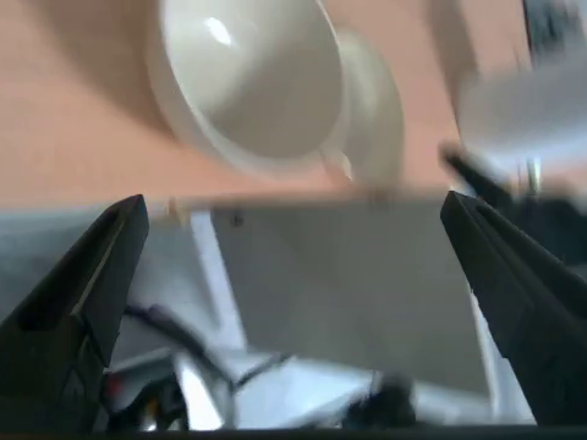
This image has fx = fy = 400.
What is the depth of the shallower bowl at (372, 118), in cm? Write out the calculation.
Physical span ≈ 13.7 cm
Edges: (369, 45), (375, 182)
Apparent span = √((375 − 369)² + (182 − 45)²) = 137 px
Distance from the camera = focal length × physical span ÷ apparent span = 400 × 13.7 ÷ 137 = 40.0 cm
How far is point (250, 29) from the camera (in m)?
0.29
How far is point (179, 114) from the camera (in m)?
0.22
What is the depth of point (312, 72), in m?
0.28
